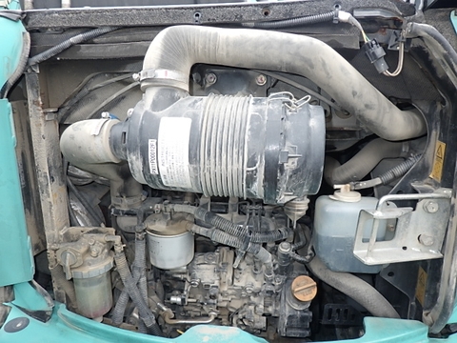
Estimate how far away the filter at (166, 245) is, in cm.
65.5
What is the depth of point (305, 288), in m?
0.68
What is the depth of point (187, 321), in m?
0.71
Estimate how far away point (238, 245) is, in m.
0.65
